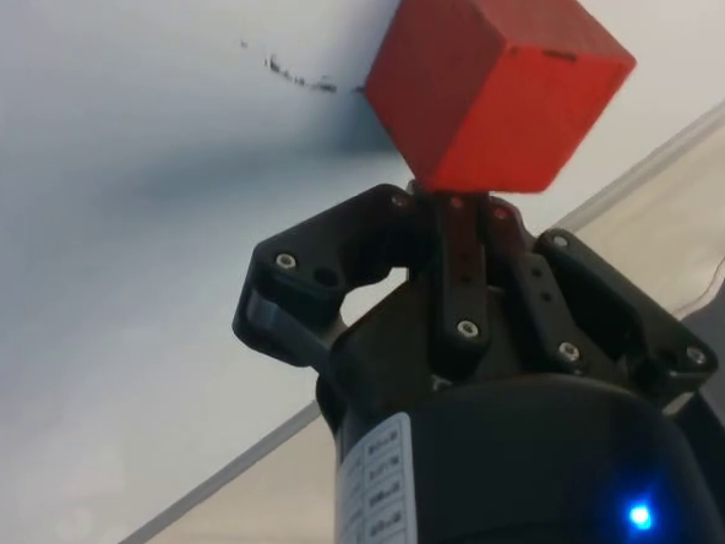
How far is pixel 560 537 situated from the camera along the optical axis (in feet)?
0.314

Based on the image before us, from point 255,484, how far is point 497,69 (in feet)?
1.219

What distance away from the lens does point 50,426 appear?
340 mm

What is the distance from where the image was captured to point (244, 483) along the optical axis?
0.484 m

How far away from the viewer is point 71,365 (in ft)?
1.010

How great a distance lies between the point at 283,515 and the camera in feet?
1.836

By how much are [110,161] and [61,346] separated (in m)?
0.100

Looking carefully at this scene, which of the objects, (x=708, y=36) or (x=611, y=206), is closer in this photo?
(x=708, y=36)

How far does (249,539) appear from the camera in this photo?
573 millimetres

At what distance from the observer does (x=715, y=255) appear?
1.533 feet

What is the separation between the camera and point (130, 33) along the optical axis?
19.8 cm

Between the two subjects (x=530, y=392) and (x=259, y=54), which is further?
(x=259, y=54)

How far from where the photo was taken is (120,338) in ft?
1.000

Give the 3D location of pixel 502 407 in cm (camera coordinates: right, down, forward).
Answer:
(2.1, 2.0, 11.2)

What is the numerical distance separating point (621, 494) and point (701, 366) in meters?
0.061

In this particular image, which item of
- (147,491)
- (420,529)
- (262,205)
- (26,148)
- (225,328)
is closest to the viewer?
(420,529)

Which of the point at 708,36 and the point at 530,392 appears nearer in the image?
the point at 530,392

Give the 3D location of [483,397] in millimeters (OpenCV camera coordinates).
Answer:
(18, 19, 114)

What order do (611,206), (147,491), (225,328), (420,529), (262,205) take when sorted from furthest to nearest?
1. (147,491)
2. (611,206)
3. (225,328)
4. (262,205)
5. (420,529)

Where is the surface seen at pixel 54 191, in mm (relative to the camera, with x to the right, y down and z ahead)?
(-95, -25, 231)

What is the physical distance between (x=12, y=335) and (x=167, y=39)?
13.8cm

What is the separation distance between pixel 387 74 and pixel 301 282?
9.8cm

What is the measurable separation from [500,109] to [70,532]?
14.78 inches
